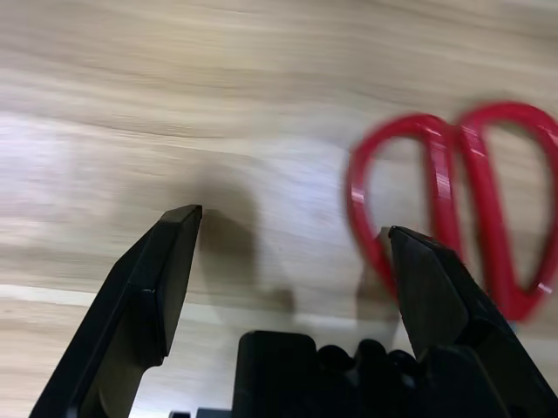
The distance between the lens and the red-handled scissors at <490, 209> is 0.124 meters.
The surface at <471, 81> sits 0.124 meters from the camera.
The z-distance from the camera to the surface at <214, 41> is 0.125 meters.
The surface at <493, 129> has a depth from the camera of 0.129 meters.
